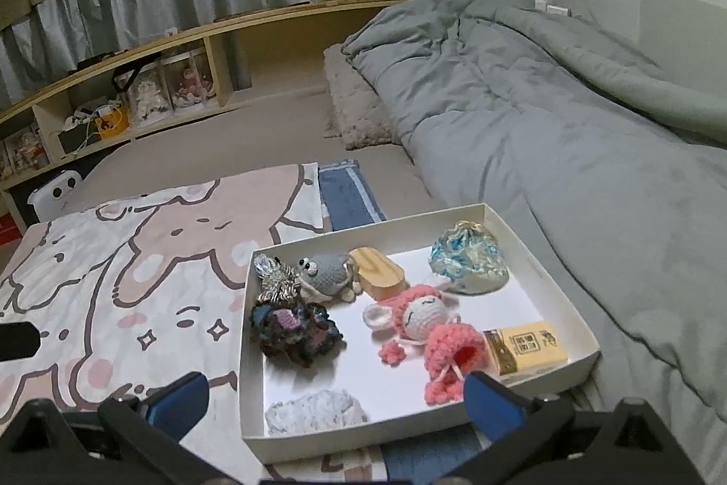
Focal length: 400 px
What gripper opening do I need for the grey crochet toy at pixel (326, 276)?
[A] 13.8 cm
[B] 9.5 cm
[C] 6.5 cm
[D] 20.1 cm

[C]

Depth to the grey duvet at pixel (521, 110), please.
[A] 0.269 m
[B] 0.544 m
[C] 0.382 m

[B]

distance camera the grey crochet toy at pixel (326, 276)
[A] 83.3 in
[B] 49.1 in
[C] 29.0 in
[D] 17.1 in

[D]

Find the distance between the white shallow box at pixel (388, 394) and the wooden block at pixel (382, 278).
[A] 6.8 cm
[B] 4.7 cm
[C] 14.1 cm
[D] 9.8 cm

[C]

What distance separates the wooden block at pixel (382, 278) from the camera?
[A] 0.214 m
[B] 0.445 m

[B]

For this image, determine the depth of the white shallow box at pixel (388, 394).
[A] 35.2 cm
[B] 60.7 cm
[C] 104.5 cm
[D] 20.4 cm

[A]

